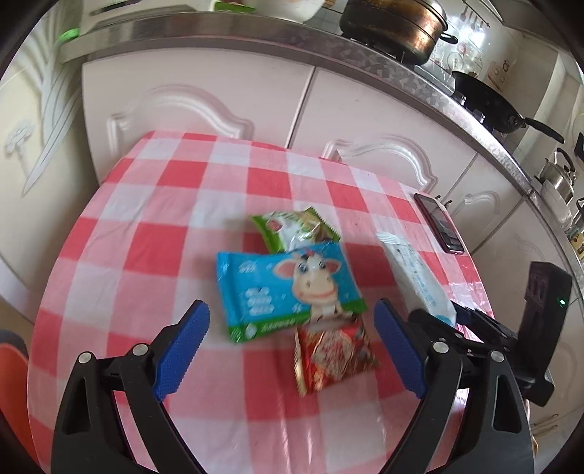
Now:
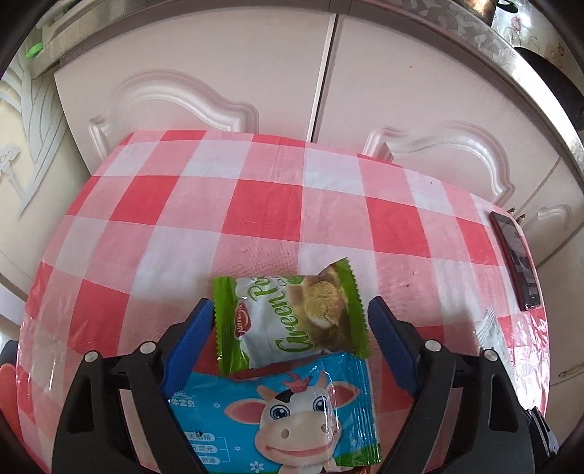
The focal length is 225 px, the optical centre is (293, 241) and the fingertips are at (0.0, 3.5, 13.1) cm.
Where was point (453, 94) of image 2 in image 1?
[385, 116]
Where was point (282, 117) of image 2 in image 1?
[270, 131]
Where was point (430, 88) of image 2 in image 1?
[368, 113]
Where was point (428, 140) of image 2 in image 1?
[367, 147]
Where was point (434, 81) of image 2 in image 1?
[372, 108]
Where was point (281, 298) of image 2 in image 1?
[291, 216]
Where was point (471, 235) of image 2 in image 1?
[398, 205]
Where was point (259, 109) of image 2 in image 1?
[256, 124]
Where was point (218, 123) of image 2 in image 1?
[224, 131]
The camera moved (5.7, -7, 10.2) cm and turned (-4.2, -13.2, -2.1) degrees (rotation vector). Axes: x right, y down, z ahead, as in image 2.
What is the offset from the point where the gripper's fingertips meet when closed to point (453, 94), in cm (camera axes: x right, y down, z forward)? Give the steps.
Same point in image 1: (385, 116)
Lens distortion: too large to triangulate
Depth: about 15.4 cm
Right of the camera: about 17.1 cm
Down from the camera: about -15.7 cm
Offset = (right, down, depth) - fingertips = (17.1, -15.7, 15.4) - (0.0, 3.5, 13.1) = (17.1, -19.2, 2.3) cm
Between the fingers? no
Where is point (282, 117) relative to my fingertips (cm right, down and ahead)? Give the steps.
Same point in image 1: (270, 131)
Lens distortion: noticeable, but triangulation still works here
Without the rotation = (270, 131) rotated by (4.2, 13.2, 2.1) degrees = (327, 109)
Parallax in x = 327 - 282 = 45 px
Pixels from centre = 327 - 293 = 34 px
Depth = (focal length * move right - pixels from centre * move ahead) / parallax = (225 * 5.7 - 34 * 10.2) / 45 = (1282.5 - 346.8) / 45 = 935.7 / 45 = 20.8 cm
Right of the camera: about -1.2 cm
Down from the camera: about -12.9 cm
Offset = (right, down, depth) - fingertips = (-1.2, -12.9, 20.8) - (0.0, 3.5, 13.1) = (-1.2, -16.4, 7.7) cm
Between the fingers? no
